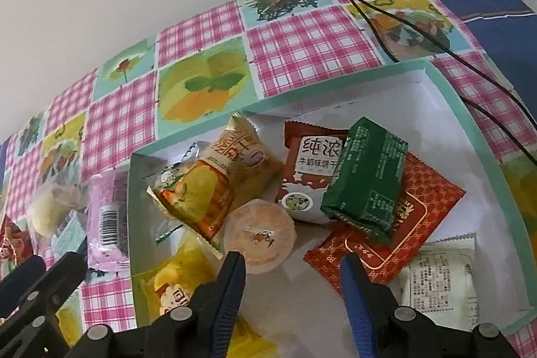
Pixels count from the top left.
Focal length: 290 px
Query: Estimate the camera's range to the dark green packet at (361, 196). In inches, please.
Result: 6.7 inches
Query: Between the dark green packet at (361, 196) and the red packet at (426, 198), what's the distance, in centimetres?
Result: 5.6 centimetres
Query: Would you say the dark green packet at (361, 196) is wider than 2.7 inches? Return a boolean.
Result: False
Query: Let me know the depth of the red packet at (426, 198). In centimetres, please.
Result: 18.7 centimetres
